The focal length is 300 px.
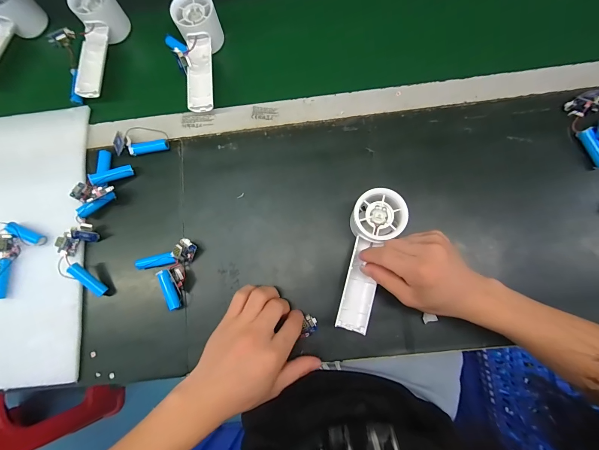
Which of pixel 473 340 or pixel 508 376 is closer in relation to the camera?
pixel 473 340

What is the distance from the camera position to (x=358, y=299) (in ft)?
1.115

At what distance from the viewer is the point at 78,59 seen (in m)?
0.424

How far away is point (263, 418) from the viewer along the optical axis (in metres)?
0.439

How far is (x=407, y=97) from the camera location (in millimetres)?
405

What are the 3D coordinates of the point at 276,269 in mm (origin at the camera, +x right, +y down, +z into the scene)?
(-28, 56, 372)

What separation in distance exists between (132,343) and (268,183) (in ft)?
0.856

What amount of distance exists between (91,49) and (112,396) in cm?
112.0

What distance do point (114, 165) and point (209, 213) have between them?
0.150 metres

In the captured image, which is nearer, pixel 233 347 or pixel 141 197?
pixel 233 347

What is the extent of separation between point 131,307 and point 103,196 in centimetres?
14.5

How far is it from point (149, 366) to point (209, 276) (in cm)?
12.3

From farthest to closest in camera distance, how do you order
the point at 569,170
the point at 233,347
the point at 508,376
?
the point at 508,376 → the point at 569,170 → the point at 233,347

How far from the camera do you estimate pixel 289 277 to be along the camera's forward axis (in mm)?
371

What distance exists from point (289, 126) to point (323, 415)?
0.412 m

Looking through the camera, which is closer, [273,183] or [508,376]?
[273,183]

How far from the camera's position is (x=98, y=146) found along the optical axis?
0.412m

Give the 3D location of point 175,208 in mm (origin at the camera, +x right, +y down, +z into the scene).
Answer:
(-166, -23, 394)

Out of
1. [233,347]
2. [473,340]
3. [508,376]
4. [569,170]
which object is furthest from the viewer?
[508,376]

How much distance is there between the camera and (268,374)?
28.0cm

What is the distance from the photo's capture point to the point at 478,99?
0.395 m

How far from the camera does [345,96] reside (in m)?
0.403

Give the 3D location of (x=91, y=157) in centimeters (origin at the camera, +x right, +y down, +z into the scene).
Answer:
(-28.5, -9.3, 40.5)
